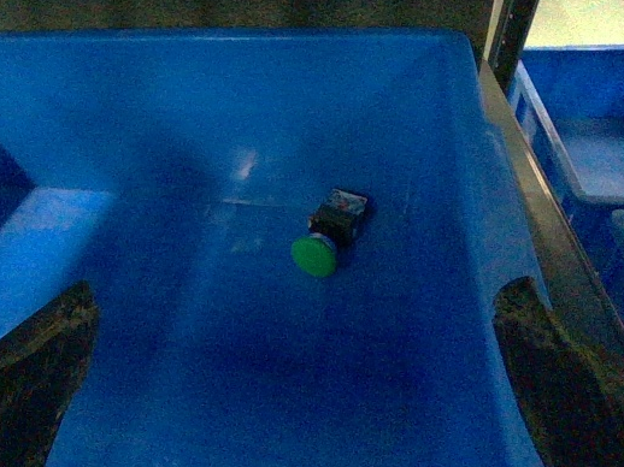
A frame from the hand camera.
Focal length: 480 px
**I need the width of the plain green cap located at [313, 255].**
3.4 centimetres

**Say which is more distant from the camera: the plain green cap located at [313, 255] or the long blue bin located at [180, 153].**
the long blue bin

